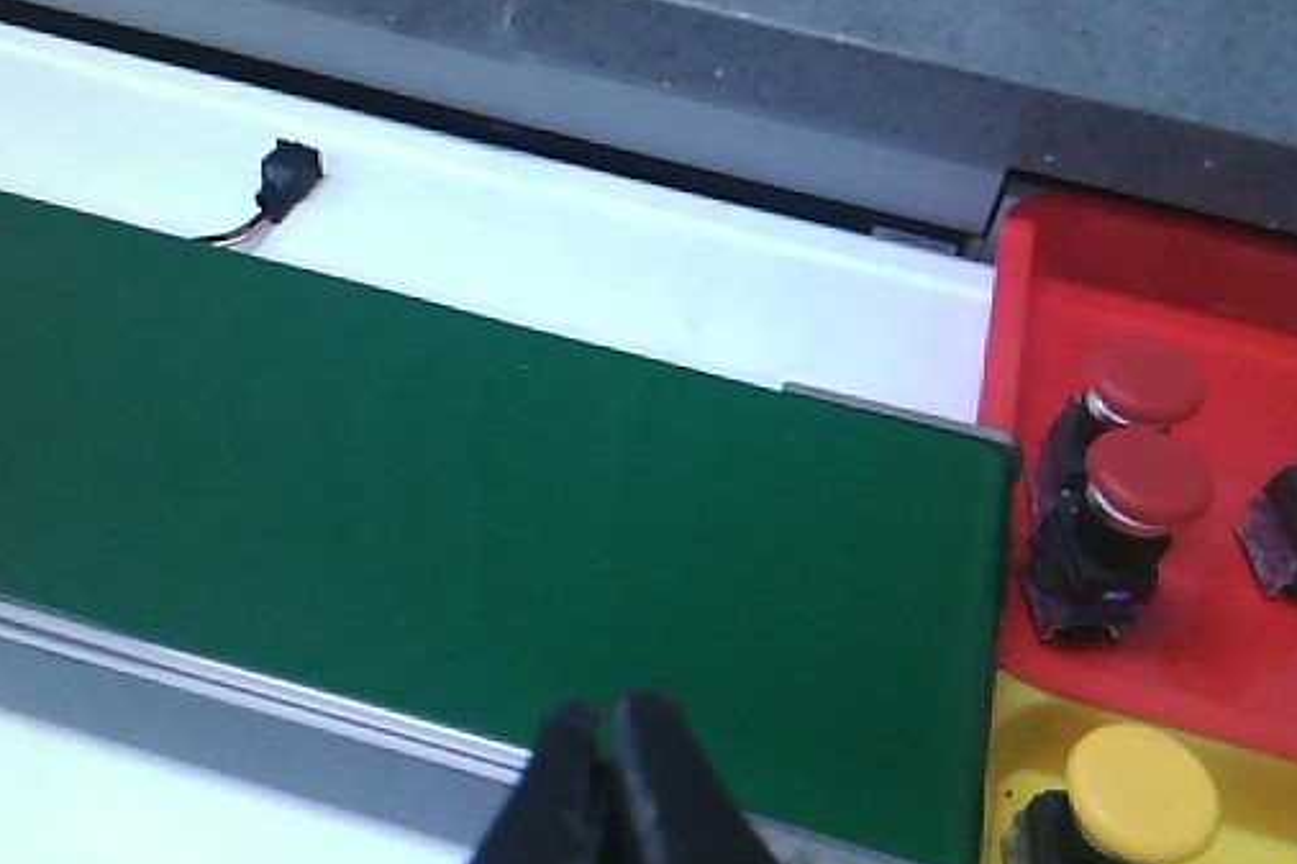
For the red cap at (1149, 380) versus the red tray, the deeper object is the red tray.
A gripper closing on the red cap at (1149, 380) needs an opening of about 3.6 centimetres.
